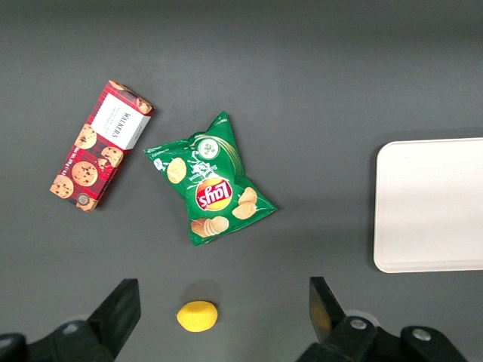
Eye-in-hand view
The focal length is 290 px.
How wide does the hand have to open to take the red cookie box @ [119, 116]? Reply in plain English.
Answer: The red cookie box @ [119, 116] is approximately 8.3 centimeters in width.
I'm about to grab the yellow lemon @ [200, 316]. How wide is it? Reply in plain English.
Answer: The yellow lemon @ [200, 316] measures 5.4 centimeters across.
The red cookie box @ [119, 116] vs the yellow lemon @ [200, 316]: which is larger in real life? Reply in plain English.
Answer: Taking the yellow lemon @ [200, 316] and the red cookie box @ [119, 116] at their real sizes, the bigger is the red cookie box.
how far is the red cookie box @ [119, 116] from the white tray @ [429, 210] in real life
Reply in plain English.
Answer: In the real scene, the white tray @ [429, 210] and the red cookie box @ [119, 116] are separated by 58.6 centimeters, point to point.
